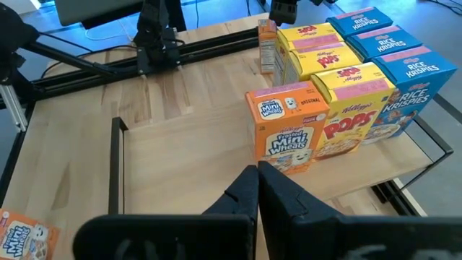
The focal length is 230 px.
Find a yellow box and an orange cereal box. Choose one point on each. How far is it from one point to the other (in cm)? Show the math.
Yellow box: at (320, 58), depth ≈ 25.9 cm
Orange cereal box: at (29, 237), depth ≈ 36.3 cm
Offset across the image ≈ 48.5 cm
Depth offset = 36.3 - 25.9 = 10.4 cm
Straight-line distance = √(offset across the image² + depth offset²) = √(48.5² + 10.4²) = 49.6 cm
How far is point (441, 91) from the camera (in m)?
1.807
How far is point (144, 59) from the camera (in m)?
0.682
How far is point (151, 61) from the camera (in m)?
0.671
